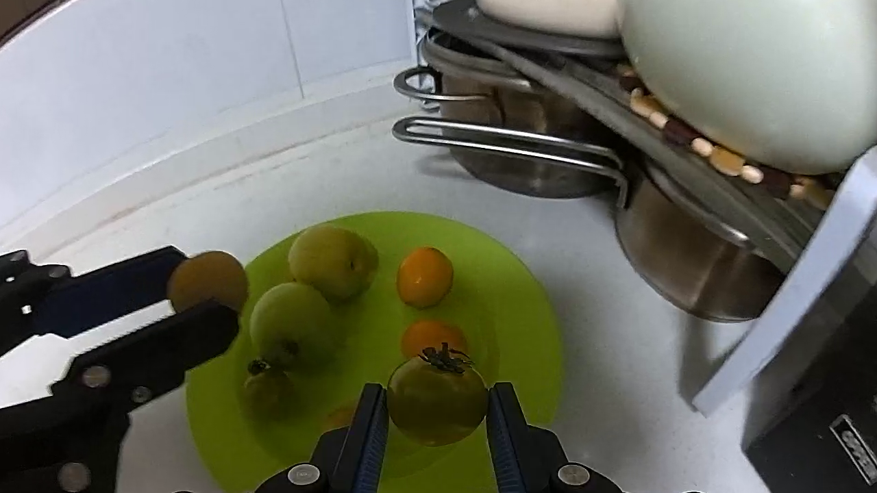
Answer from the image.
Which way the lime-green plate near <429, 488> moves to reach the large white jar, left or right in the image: right.
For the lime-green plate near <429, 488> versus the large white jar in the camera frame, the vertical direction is down.
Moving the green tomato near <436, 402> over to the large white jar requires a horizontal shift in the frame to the right.
